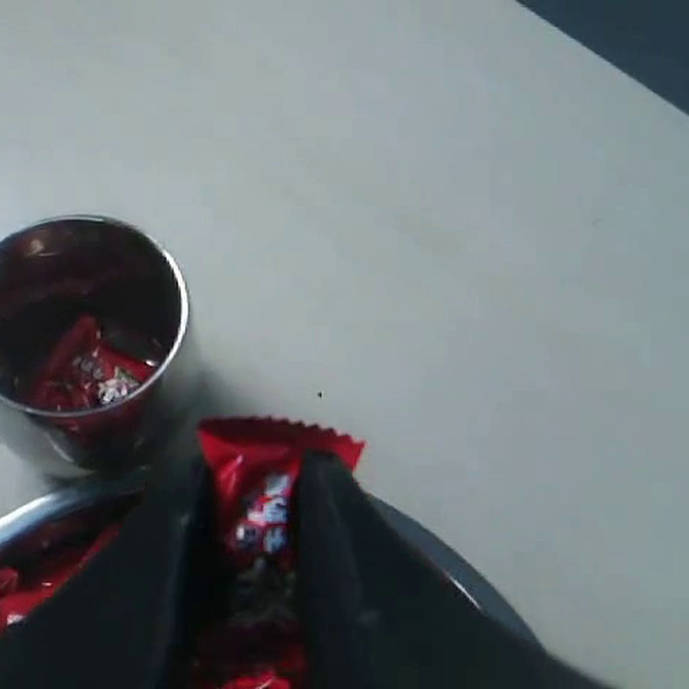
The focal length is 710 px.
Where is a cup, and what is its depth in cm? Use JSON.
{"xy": [66, 272], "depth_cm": 23.4}
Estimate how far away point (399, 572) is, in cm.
8.0
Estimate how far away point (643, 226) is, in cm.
33.2
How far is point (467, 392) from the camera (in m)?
0.286
